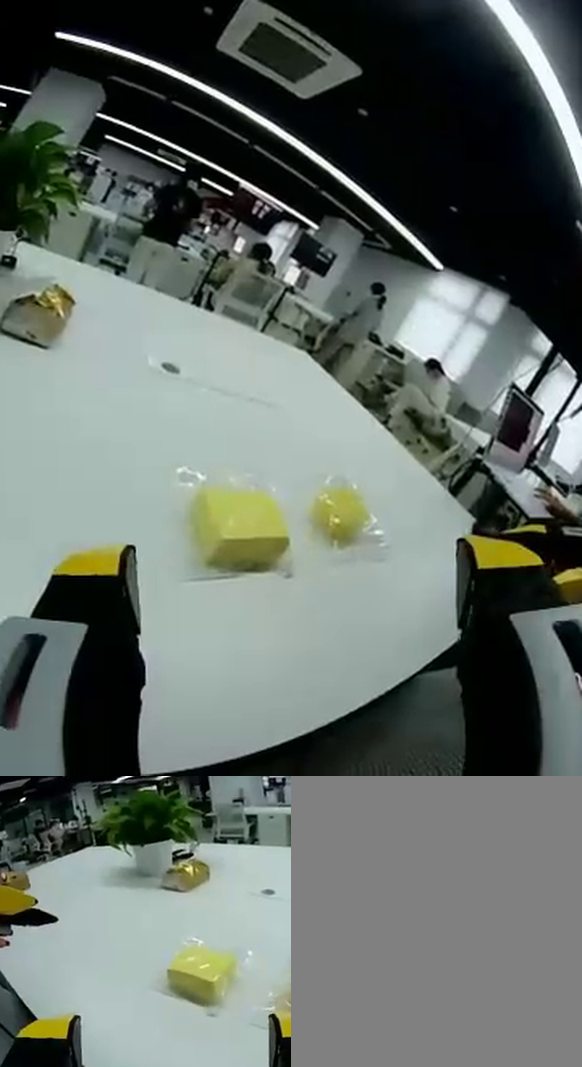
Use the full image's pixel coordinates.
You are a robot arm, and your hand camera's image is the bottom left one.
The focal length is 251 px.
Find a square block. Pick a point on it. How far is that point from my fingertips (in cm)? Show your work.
Where the fingertips would meet: at (194, 1010), depth ≈ 12.8 cm
Square block: at (202, 971), depth ≈ 35.0 cm
Ahead = object depth − fingertip depth = 35.0 − 12.8 = 22.2 cm
Right of the fingertips ≈ 3.0 cm
Down from the fingertips ≈ 3.5 cm
Straight-line distance = √(ahead² + right² + down²) = √(22.2² + 3.0² + 3.5²) = 22.7 cm
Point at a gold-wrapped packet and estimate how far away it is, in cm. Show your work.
Position in the image: (187, 874)
Edges: (162, 887), (207, 865)
Size in the image = √((207 − 162)² + (887 − 865)²) = 50 px
Physical size ≈ 16.1 cm
Distance = focal length × physical size / size in the image = 251 × 16.1 / 50 = 80.8 cm
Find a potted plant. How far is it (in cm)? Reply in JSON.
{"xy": [149, 823], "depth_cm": 79.0}
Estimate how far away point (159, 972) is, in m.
0.426
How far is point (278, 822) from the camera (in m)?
2.912
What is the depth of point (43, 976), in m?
0.450
